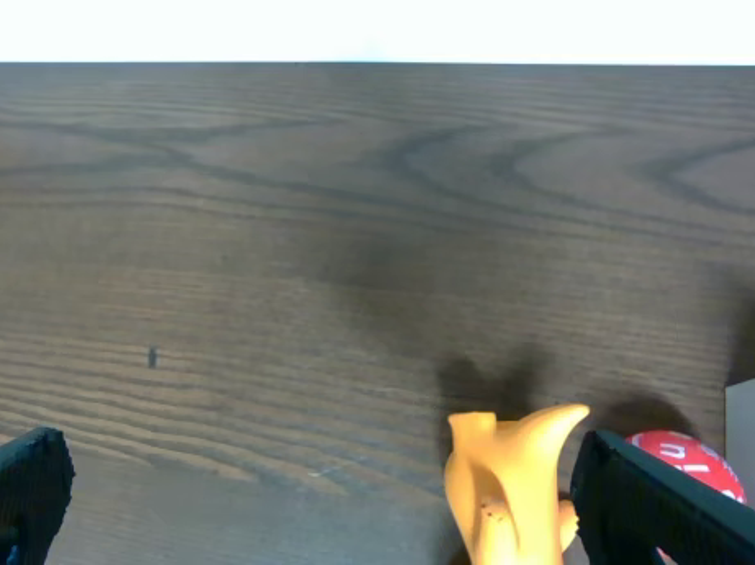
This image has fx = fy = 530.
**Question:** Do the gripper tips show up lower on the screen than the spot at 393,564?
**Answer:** No

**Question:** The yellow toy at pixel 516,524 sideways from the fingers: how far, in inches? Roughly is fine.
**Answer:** Right: 4 inches

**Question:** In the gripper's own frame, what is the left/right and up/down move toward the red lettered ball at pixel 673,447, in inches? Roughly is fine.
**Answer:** Right: 7 inches / down: 5 inches

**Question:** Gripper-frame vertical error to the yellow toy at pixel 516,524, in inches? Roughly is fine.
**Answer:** Down: 6 inches

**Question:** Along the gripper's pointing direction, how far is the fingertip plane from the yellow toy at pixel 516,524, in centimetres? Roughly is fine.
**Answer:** 11 centimetres

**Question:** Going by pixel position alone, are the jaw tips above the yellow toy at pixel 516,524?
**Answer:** Yes

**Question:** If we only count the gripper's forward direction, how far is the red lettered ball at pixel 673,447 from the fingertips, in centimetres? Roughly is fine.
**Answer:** 13 centimetres

